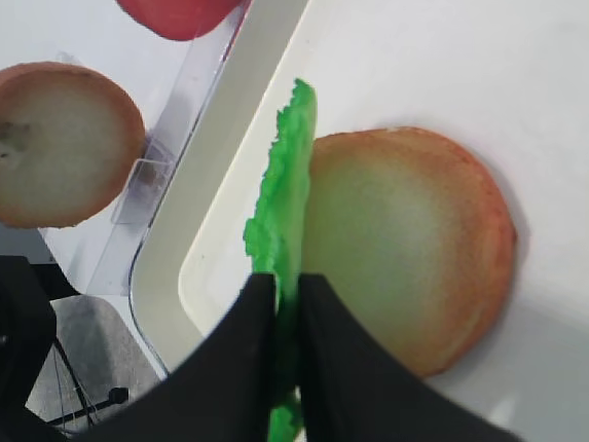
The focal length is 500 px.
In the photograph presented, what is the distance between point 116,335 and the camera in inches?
68.29

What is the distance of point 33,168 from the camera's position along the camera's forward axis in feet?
0.843

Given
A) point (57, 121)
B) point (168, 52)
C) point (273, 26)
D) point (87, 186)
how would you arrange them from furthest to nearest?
point (168, 52), point (87, 186), point (57, 121), point (273, 26)

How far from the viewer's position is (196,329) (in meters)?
0.267

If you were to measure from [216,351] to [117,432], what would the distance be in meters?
0.026

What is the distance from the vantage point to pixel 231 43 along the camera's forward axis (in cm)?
23.0

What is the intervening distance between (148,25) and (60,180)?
0.335ft

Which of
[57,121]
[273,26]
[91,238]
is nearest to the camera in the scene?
[273,26]

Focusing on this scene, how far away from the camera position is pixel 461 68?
0.185 meters

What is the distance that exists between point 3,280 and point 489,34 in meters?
0.392

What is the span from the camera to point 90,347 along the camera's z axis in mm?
1831

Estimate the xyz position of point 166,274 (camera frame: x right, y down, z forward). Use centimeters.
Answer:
(-7.0, 2.9, 27.4)

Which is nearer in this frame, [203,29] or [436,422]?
[436,422]

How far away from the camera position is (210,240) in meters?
0.267

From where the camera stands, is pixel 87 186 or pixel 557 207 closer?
pixel 557 207

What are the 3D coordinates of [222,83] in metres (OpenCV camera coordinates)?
(-0.034, -0.065, 0.235)

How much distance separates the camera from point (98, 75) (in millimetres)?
258

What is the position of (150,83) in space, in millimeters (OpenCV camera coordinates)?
(-91, -87, 315)

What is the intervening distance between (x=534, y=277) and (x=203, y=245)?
16.5 centimetres

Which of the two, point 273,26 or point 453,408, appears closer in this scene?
point 453,408

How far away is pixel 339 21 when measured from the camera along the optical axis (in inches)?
8.76

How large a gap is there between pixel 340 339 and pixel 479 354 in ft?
0.345

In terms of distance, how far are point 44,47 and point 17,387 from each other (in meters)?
0.272
